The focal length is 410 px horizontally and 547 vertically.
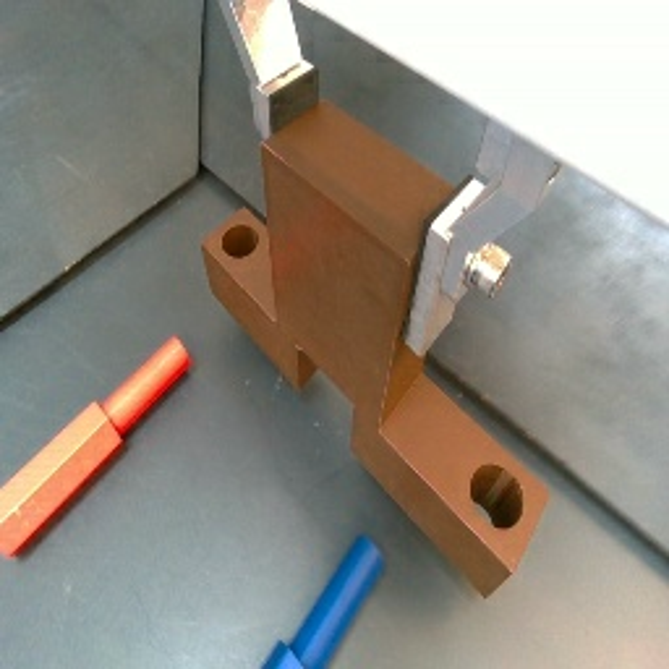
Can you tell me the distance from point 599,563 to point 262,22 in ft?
0.733

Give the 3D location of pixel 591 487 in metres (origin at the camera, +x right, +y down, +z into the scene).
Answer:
(0.129, 0.055, 0.197)

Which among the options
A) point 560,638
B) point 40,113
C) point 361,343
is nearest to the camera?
point 361,343

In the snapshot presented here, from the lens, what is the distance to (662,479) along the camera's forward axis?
0.606 feet

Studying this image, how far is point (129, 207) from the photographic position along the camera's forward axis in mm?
280

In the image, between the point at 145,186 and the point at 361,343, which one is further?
the point at 145,186

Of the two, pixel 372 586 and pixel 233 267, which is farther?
pixel 233 267

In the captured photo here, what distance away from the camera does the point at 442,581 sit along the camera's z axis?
0.183m

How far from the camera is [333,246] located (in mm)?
138

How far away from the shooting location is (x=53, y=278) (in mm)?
253

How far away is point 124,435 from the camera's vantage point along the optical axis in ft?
0.691

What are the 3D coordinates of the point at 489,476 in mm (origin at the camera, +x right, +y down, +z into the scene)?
(71, 45, 176)

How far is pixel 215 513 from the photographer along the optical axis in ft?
0.635

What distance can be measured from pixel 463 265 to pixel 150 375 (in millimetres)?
163

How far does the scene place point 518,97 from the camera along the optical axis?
6.8 cm

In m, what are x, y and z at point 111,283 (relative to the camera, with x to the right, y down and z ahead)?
(-0.138, -0.026, 0.261)

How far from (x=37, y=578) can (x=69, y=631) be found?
0.080 ft

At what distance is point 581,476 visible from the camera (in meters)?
0.199

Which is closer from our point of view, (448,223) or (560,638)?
(448,223)

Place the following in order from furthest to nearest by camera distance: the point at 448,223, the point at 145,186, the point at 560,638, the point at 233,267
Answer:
the point at 145,186, the point at 233,267, the point at 560,638, the point at 448,223

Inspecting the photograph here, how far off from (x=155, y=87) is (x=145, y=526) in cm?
22.5

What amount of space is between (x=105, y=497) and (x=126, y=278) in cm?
11.3

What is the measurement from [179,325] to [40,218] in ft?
0.325
